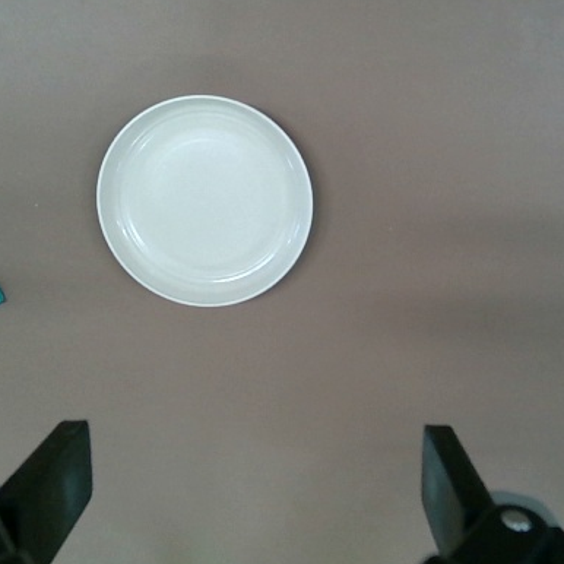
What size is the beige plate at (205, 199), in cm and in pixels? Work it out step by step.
Real size ≈ 20.1 cm
Edge pixels: (97, 201), (313, 201)
Apparent size = 313 − 97 = 216 px
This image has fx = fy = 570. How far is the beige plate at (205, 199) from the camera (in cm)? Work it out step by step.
Depth = focal length × real size / apparent size = 570 × 20.1 / 216 = 53.0 cm
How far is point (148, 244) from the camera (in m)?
0.553
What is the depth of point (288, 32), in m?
0.509
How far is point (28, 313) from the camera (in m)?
0.579
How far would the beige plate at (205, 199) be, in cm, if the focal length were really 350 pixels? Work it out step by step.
Depth = focal length × real size / apparent size = 350 × 20.1 / 216 = 32.6 cm
